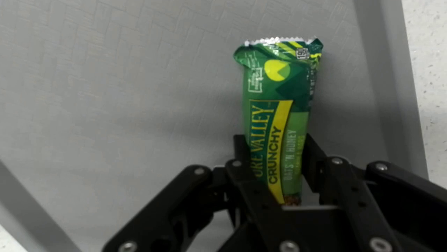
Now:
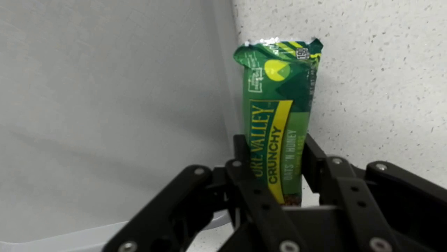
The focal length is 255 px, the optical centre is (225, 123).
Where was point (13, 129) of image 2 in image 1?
hidden
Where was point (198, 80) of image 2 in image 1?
[356, 110]
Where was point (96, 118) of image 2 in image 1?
hidden
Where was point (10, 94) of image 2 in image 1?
[168, 165]
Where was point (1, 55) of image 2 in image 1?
[160, 128]
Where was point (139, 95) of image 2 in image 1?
hidden
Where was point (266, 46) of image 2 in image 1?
moved
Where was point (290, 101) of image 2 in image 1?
moved
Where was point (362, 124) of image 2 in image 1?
out of view
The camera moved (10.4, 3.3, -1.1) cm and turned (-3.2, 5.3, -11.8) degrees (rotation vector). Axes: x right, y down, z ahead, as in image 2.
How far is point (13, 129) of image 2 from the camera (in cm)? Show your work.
Match in image 1: hidden, so can't triangulate
Estimated depth: about 21.4 cm
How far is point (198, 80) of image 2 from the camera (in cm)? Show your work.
Match in image 1: (356, 110)
Lens distortion: small
Corrected for the turn = (356, 110) rotated by (3.2, -5.3, 11.8) degrees = (329, 120)
Parallax in x = 329 - 198 = 131 px
Pixels from centre = 329 - 225 = 104 px
Depth = (focal length * move right - pixels from centre * move ahead) / parallax = (255 * 10.4 - 104 * (-1.1)) / 131 = (2652 - (-114.4)) / 131 = 2766.4 / 131 = 21.1 cm
